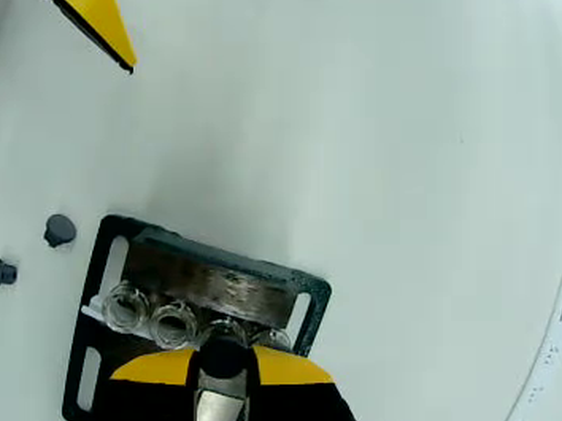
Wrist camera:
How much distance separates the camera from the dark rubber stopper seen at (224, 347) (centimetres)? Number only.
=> 11.9
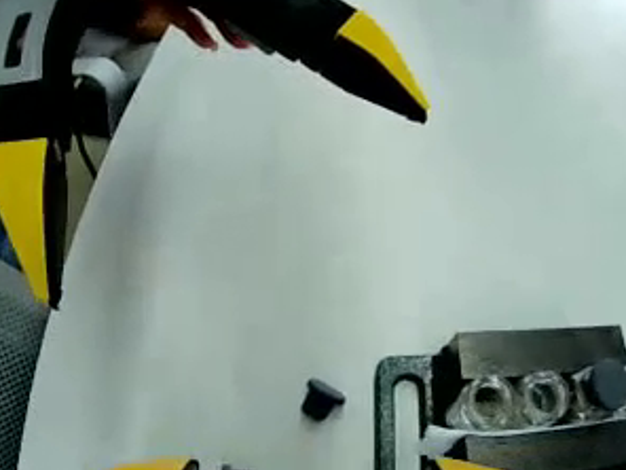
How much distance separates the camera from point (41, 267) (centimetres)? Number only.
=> 10.3
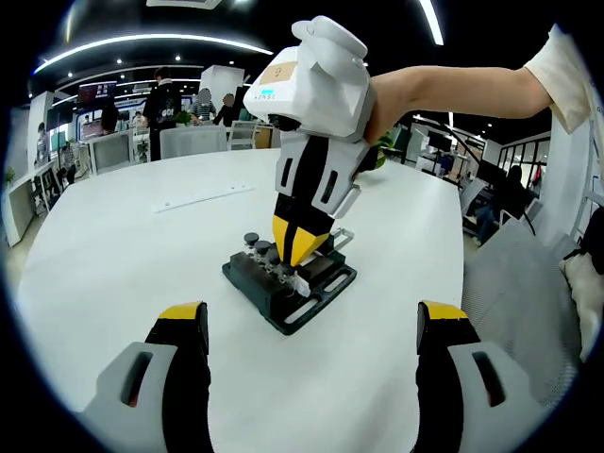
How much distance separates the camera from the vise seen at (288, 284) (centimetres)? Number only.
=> 20.3
